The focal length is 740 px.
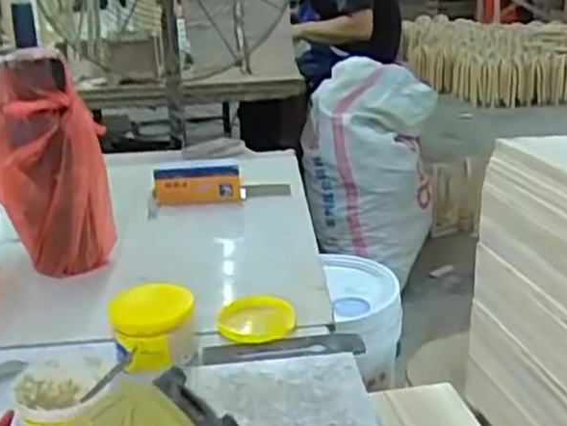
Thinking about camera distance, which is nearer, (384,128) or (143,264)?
(143,264)

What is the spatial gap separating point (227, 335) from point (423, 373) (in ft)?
2.28

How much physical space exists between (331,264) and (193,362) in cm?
93.4

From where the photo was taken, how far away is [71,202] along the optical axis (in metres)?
0.86

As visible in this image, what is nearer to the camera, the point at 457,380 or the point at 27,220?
the point at 27,220

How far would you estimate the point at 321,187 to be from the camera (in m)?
2.10

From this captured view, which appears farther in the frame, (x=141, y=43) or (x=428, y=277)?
(x=428, y=277)

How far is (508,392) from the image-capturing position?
66.7 centimetres

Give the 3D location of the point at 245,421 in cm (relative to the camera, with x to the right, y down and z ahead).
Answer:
(-3.0, 16.9, 60.3)

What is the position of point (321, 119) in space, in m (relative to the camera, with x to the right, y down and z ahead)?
(0.116, -0.291, 2.297)

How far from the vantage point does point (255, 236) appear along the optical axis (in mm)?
1037

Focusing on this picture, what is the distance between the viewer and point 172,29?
5.367 ft

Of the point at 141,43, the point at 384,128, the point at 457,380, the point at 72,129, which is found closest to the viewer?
the point at 72,129

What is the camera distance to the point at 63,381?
611 mm

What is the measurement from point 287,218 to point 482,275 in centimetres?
37.8

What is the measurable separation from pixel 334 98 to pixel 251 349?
5.212 ft

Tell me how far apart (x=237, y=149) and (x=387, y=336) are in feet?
1.48

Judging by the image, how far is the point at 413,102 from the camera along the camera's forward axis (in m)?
2.11

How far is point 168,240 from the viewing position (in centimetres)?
104.3

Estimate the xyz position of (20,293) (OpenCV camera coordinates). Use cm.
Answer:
(-30.6, 9.4, 86.7)

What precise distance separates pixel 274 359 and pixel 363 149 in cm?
146.5

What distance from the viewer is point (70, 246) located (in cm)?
87.9

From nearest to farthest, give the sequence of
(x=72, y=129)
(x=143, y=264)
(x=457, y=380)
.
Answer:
(x=72, y=129)
(x=143, y=264)
(x=457, y=380)
